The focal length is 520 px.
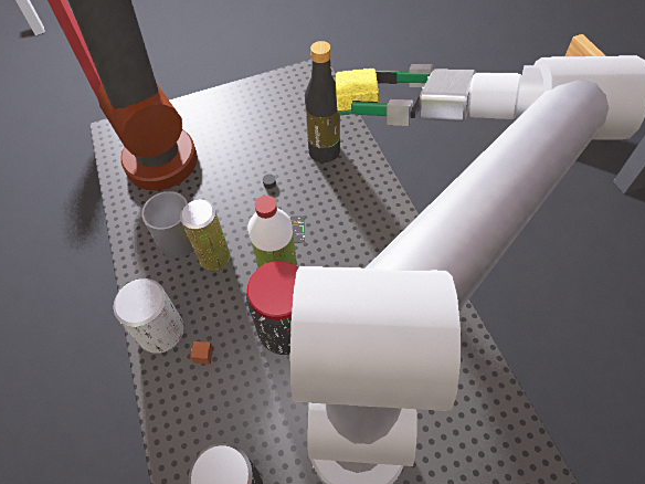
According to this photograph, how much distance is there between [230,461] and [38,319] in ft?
4.26

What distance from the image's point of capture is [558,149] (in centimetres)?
51.9

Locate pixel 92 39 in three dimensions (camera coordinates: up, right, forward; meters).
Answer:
(0.287, -0.326, 0.720)

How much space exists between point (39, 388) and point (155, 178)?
0.96 meters

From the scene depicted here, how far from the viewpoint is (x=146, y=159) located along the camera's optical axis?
923 millimetres

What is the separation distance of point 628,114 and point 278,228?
17.38 inches

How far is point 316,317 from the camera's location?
336 mm

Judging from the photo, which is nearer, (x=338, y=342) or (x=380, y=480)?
(x=338, y=342)

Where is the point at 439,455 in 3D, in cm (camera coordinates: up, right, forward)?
(-28.2, 15.3, 70.2)

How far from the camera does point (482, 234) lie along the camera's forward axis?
1.380ft

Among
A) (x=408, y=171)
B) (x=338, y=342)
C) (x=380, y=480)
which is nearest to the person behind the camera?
(x=338, y=342)

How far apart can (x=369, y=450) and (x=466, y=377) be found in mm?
286

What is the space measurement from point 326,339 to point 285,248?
438 mm

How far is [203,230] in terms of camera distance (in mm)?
757

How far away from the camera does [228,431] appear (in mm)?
722

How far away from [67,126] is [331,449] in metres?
2.00

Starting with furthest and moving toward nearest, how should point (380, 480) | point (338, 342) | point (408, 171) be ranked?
point (408, 171), point (380, 480), point (338, 342)

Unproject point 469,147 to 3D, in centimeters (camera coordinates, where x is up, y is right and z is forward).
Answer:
(34.4, 53.5, 194.7)

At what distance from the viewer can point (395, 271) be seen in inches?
14.73

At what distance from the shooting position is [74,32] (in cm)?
166.4

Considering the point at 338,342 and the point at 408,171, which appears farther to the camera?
the point at 408,171

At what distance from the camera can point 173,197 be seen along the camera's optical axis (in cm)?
84.9
